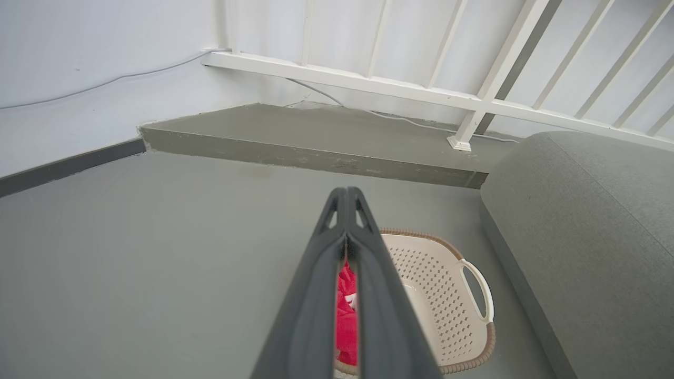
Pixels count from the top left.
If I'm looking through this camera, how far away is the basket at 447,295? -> 47.8 cm
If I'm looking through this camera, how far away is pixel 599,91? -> 80.8 cm
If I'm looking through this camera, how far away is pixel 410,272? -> 54.2 cm
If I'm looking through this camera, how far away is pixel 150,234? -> 54.1 cm
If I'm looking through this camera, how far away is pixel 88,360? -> 36.4 cm
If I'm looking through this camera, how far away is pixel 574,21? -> 81.2 cm
